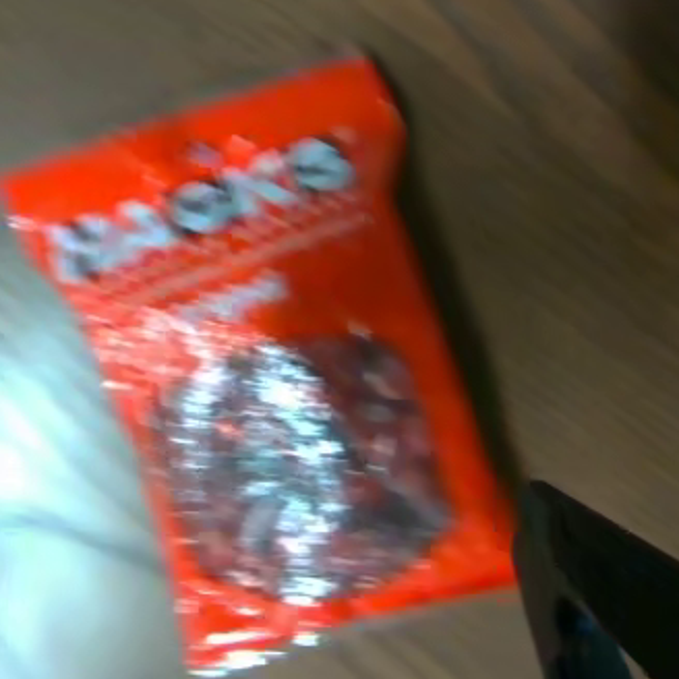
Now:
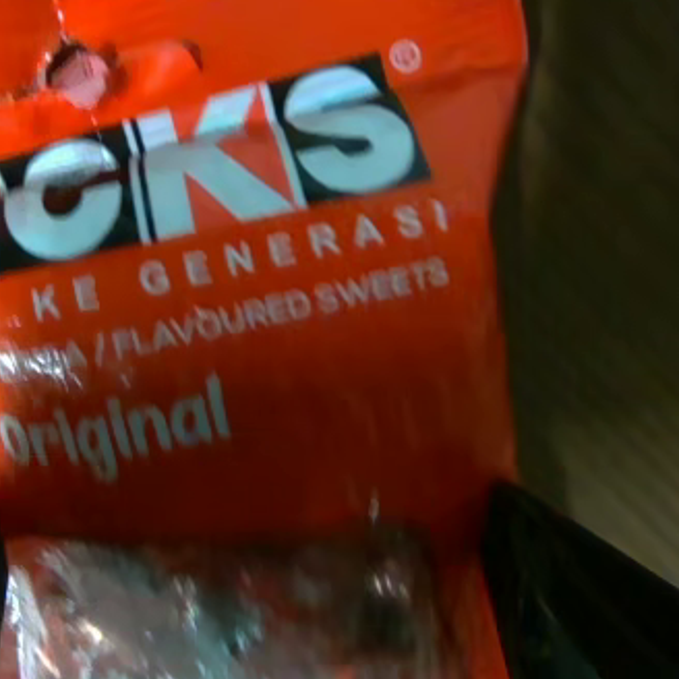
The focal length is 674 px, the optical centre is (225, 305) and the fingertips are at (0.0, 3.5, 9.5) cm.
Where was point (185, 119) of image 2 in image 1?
[244, 166]
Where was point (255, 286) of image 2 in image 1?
[287, 232]
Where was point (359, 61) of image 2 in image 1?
[318, 134]
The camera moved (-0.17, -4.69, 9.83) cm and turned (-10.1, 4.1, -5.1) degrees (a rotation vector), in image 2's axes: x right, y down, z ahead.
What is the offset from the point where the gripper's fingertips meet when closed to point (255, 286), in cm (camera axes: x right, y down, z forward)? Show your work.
Same point in image 1: (287, 232)
Lens distortion: small
Without the rotation = (287, 232) rotated by (10.1, -4.1, 5.1) degrees = (252, 113)
Disparity in y = 113 - 286 = -173 px
Pixels from centre = 113 - 305 = -192 px
Depth = (focal length × move down - pixels from centre × move ahead) / disparity = (674 × (-4.69) - (-192) × 9.83) / (-173) = (-3161.06 - (-1887.36)) / (-173) = -1273.7 / (-173) = 7.4 cm
Right of the camera = (x - centre x) × depth / focal length = (255 - 225) × 7.4 / 674 = 0.3 cm
Down from the camera = (y - centre y) × depth / focal length = (286 - 305) × 7.4 / 674 = -0.2 cm
Offset = (right, down, depth) - fingertips = (0.3, -0.2, 7.4) - (0.0, 3.5, 9.5) = (0.3, -3.7, -2.1) cm
Is that point where the fingertips would close? no
